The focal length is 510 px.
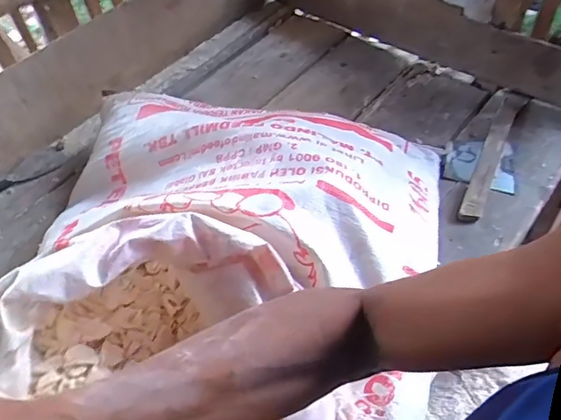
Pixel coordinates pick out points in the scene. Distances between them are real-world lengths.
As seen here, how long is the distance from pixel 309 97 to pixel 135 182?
39.3 centimetres

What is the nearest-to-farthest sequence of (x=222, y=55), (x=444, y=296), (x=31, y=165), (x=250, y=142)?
(x=444, y=296) → (x=250, y=142) → (x=31, y=165) → (x=222, y=55)

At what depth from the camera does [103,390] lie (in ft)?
0.899

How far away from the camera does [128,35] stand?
0.987 m

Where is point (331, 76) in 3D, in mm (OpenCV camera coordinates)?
(99, -263, 995)

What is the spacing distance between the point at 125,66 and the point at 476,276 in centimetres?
88.6

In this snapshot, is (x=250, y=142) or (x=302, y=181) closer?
(x=302, y=181)

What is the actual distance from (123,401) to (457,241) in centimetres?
54.1

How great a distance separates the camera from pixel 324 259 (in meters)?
0.551

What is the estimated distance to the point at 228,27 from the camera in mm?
1118

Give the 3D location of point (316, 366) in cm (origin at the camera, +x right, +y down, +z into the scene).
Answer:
(2.5, 10.7, 34.4)

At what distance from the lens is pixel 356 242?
22.21 inches

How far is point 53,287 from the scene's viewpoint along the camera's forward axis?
0.479m

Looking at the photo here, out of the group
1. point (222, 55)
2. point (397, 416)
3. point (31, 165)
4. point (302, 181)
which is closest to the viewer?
point (397, 416)

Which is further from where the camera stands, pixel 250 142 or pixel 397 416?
pixel 250 142

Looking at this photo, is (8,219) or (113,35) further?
(113,35)

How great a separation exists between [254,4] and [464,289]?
3.415 ft

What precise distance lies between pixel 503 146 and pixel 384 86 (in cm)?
26.8

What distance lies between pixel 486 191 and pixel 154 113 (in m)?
0.512

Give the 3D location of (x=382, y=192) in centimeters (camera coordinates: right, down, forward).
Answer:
(12.4, -2.1, 61.7)

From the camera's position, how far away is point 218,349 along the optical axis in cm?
31.6

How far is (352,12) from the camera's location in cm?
103.4

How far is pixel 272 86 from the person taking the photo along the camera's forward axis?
1.019m
